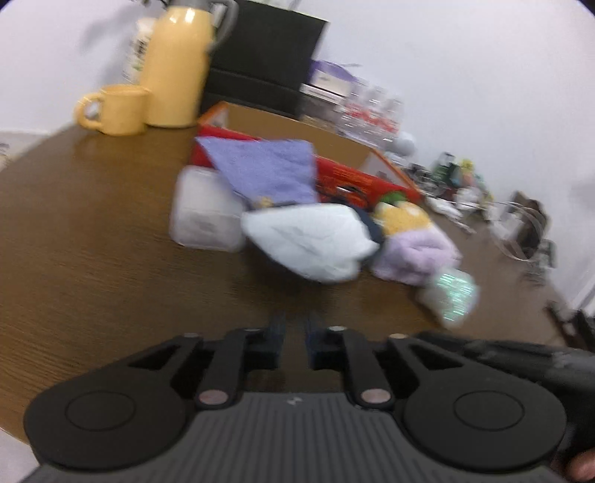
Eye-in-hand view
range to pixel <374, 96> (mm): 696
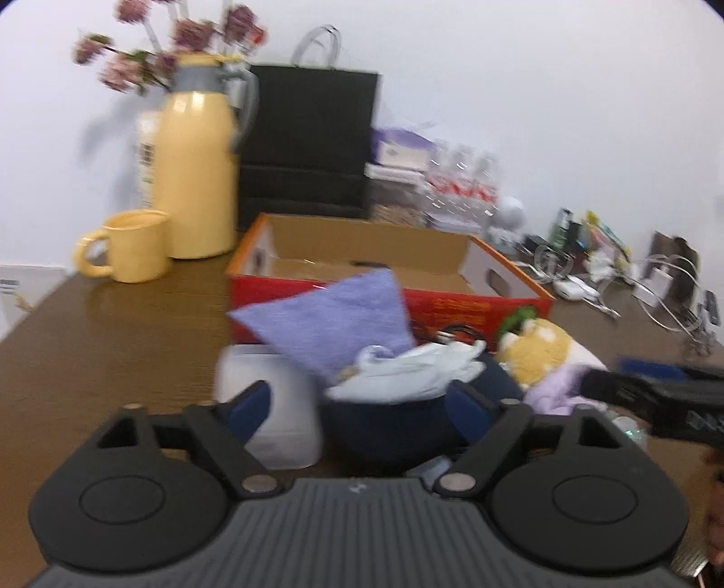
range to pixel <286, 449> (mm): 185
